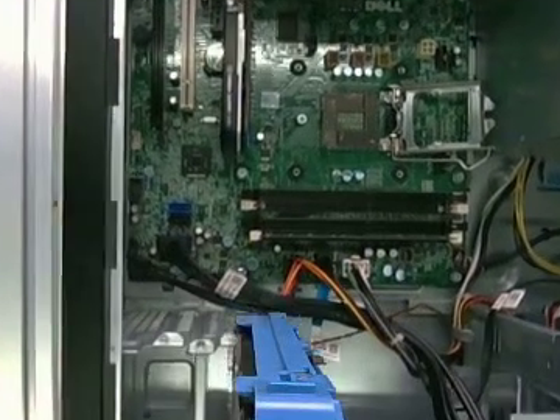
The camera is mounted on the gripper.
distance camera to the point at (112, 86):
28.6 cm
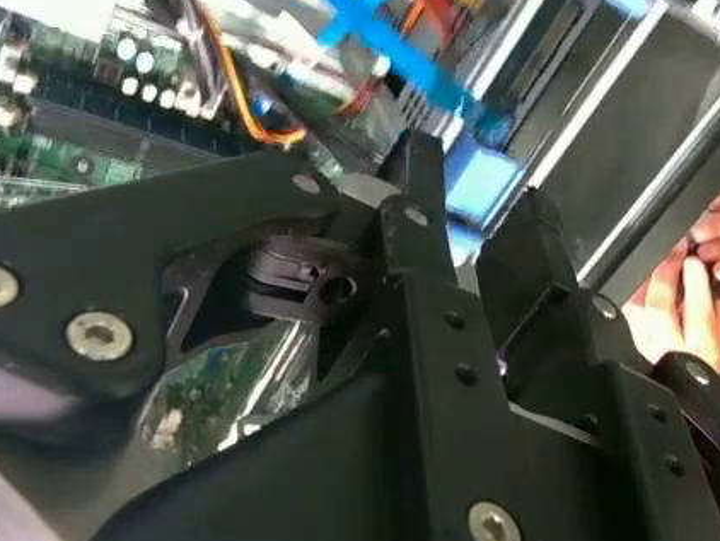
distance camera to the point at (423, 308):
8.9 cm
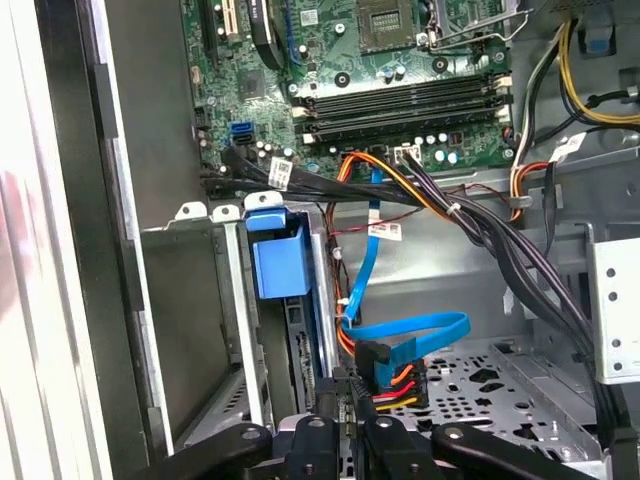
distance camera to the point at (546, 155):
30.5 cm
